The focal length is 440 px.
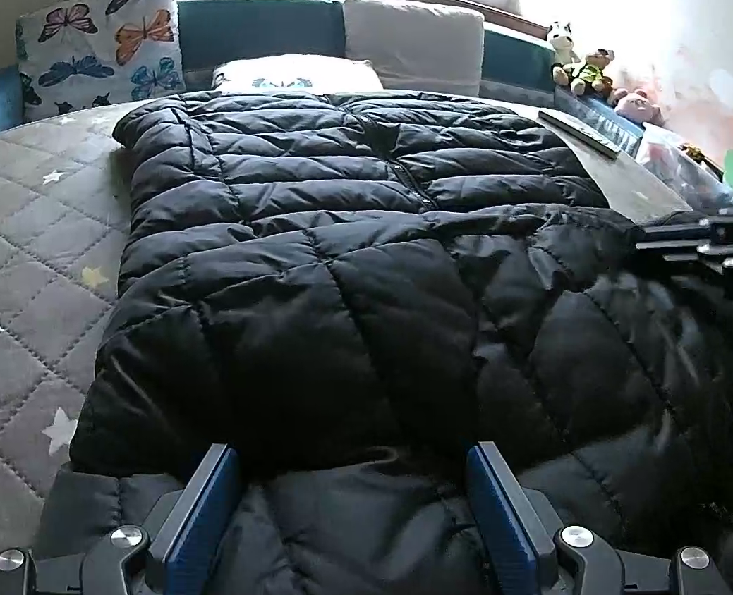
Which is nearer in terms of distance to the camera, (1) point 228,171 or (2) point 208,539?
(2) point 208,539

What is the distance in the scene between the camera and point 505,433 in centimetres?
16.0

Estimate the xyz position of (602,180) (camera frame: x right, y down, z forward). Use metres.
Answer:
(0.358, -0.184, 0.588)

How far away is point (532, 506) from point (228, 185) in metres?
0.270

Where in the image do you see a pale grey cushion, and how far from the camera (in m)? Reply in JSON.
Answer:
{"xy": [412, 40], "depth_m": 1.700}

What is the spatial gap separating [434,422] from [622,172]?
706 mm

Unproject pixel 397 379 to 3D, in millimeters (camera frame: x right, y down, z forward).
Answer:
(12, 31, 165)

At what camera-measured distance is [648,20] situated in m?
1.631

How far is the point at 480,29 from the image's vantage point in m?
1.748

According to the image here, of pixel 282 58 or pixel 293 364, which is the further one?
pixel 282 58

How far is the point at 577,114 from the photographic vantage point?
6.496ft

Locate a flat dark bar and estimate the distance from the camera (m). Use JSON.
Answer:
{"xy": [580, 132], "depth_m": 0.719}

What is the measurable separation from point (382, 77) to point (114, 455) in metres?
1.910

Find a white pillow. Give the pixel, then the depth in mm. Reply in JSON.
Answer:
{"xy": [295, 75], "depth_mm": 1375}

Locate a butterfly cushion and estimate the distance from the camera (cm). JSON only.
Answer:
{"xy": [100, 44], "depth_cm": 121.7}

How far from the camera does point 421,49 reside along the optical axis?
1.729 metres

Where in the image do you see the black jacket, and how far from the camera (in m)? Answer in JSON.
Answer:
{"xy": [341, 285], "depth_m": 0.180}

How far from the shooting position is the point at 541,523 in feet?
0.261

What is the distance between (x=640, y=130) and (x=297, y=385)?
2.128 metres

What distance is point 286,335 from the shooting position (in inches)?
6.44

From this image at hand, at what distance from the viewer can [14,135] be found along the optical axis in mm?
404

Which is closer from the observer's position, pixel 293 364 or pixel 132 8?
pixel 293 364
